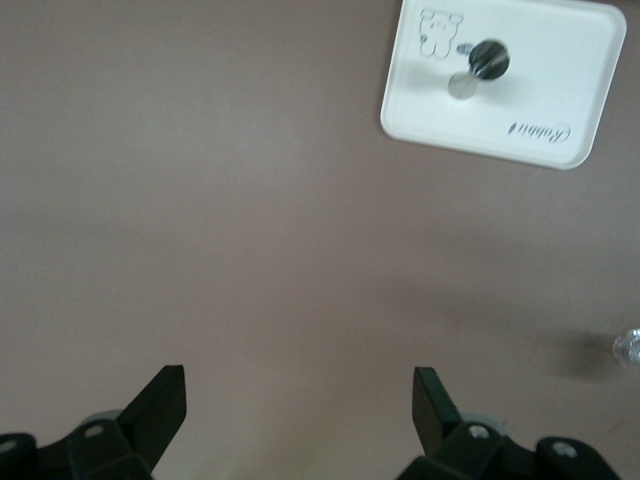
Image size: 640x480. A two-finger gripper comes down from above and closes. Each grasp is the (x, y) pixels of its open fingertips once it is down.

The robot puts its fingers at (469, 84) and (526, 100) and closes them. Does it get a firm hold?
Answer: No

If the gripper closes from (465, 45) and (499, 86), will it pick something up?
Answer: Yes

